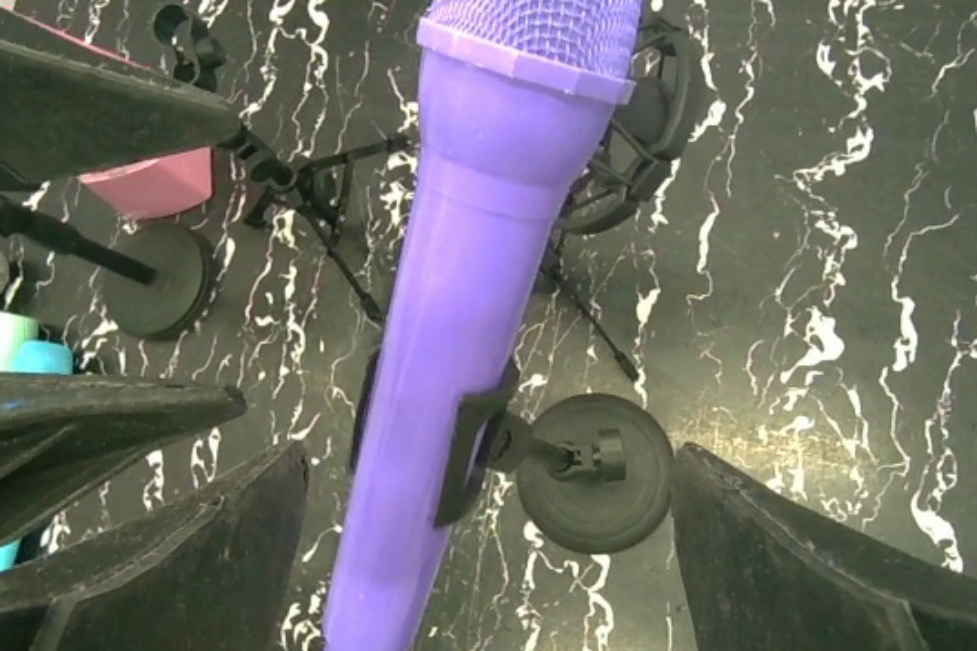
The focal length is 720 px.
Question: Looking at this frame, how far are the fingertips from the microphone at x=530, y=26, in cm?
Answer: 8.7 centimetres.

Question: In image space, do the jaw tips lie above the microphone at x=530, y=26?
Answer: No.

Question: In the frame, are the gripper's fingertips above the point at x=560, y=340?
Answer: No.

